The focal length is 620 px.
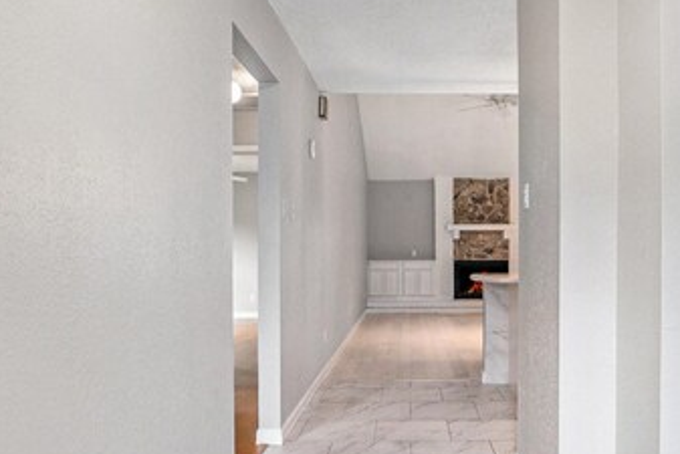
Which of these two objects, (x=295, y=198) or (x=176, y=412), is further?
(x=295, y=198)

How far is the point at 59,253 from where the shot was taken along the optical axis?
141 centimetres

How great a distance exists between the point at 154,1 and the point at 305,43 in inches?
89.6

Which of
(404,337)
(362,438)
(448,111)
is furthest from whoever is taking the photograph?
(448,111)

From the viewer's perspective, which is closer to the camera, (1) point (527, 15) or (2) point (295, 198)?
(1) point (527, 15)

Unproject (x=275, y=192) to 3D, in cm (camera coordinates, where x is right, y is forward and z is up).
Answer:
(-35, 366, 19)

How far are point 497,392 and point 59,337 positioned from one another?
3.69 meters

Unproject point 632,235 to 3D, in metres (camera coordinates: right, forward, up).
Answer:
(0.99, 1.97, -0.03)

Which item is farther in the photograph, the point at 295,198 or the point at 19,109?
the point at 295,198

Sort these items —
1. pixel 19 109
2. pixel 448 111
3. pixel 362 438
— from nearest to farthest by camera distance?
1. pixel 19 109
2. pixel 362 438
3. pixel 448 111

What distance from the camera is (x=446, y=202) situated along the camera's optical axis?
10.5 meters

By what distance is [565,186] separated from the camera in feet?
7.11

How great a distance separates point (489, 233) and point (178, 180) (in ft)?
29.3

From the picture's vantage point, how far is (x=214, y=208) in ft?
8.06

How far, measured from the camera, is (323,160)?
18.3ft

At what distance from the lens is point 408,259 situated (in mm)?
10803

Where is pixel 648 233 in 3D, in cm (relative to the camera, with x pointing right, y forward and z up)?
(98, 184, -2)

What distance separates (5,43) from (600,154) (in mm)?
1781

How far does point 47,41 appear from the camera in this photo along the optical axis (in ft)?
4.55

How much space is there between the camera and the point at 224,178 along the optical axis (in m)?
2.58

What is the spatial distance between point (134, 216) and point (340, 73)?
3309 millimetres

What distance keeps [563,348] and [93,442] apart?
1.52m

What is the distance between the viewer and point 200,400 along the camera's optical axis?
2267mm
